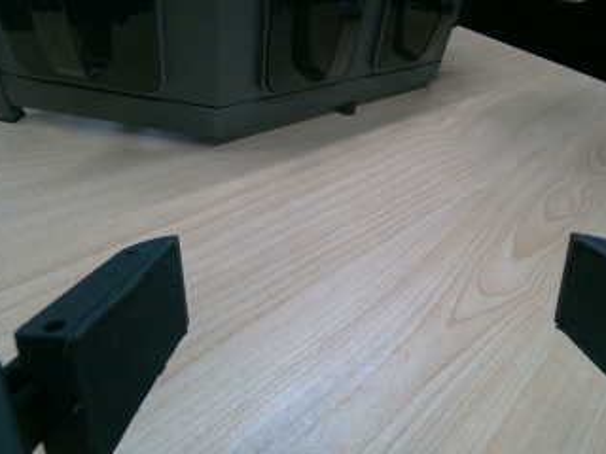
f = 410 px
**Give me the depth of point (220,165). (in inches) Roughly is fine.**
Roughly 12 inches

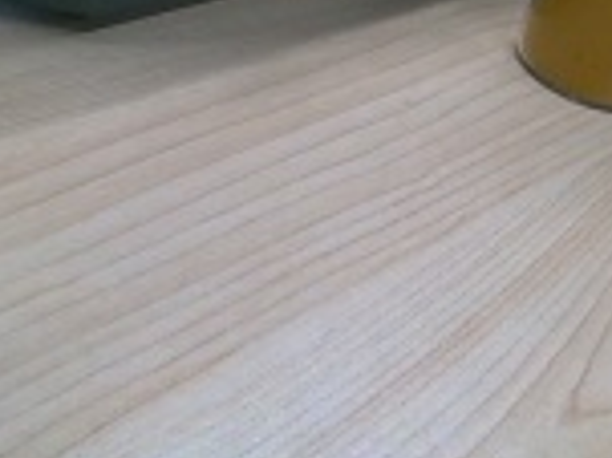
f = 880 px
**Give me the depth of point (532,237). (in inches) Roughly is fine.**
Roughly 11 inches

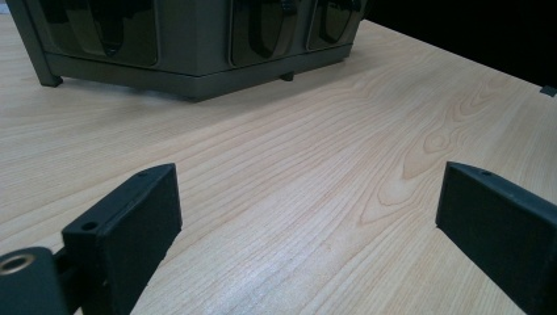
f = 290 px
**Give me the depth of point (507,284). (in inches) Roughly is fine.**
Roughly 3 inches

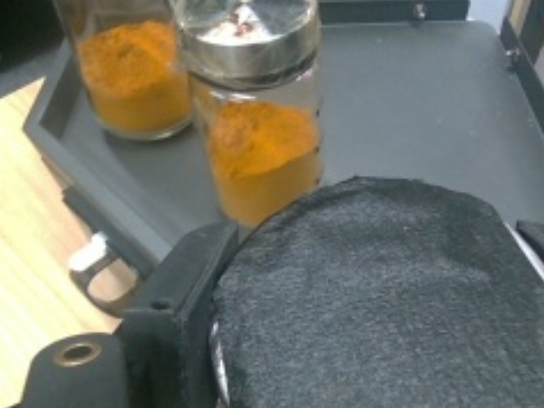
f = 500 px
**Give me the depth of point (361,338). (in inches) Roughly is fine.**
Roughly 3 inches

